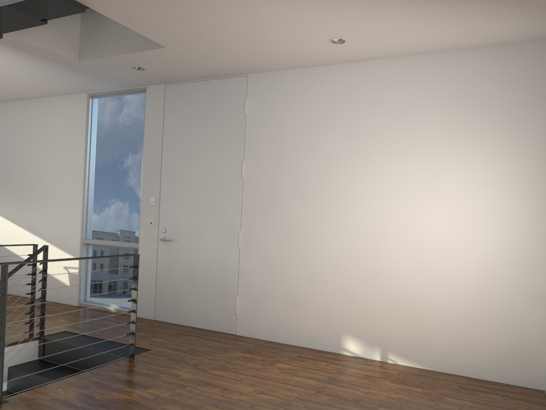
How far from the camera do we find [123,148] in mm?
4714

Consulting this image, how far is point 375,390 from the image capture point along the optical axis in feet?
9.24

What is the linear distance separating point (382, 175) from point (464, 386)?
1.50 m

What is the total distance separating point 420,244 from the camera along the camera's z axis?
3.31 metres

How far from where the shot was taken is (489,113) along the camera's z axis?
3131mm

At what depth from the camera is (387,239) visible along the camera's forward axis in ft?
11.2

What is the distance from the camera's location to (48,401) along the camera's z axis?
8.00 ft

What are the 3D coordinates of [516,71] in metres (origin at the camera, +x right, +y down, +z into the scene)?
(1.58, -0.95, 3.06)

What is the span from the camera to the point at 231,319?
4009 millimetres

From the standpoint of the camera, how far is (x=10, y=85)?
473 cm

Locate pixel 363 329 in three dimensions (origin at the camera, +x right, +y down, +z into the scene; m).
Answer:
(0.67, 0.82, 3.49)

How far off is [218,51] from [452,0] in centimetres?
166

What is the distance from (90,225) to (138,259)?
198cm

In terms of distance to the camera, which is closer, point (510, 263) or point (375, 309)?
point (510, 263)

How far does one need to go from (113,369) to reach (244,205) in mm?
1648

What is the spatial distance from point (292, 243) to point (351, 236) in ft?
1.60

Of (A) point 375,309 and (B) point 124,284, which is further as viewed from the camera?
(B) point 124,284

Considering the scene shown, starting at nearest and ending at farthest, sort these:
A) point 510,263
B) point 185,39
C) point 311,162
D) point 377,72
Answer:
point 510,263 < point 185,39 < point 377,72 < point 311,162

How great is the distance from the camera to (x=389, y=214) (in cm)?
342

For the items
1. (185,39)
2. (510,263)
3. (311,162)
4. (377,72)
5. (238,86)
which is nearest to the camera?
(510,263)

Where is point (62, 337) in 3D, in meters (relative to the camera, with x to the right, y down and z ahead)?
(-1.65, 0.93, 3.69)

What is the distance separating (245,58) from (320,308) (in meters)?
2.00

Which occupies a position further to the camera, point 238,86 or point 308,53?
point 238,86
